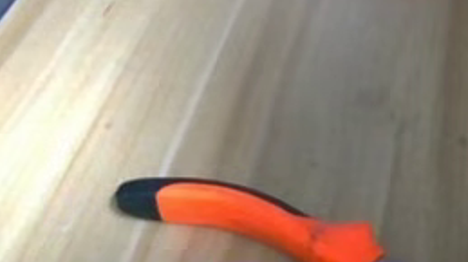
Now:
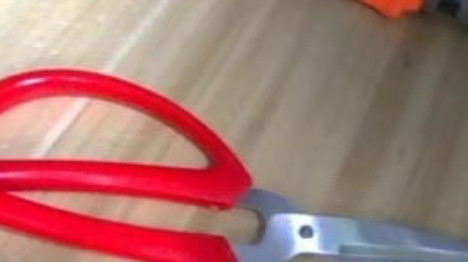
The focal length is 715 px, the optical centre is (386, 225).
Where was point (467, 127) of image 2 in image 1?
out of view
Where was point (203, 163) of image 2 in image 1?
out of view
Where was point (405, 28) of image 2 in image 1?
out of view
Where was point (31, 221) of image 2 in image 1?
out of view
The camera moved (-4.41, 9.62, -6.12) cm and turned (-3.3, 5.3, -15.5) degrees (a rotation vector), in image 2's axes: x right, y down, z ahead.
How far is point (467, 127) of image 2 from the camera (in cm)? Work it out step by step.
In image 1: out of view, so can't triangulate
Depth ≈ 24.3 cm
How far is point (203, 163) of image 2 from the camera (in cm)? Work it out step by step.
In image 1: out of view, so can't triangulate
Depth ≈ 21.1 cm
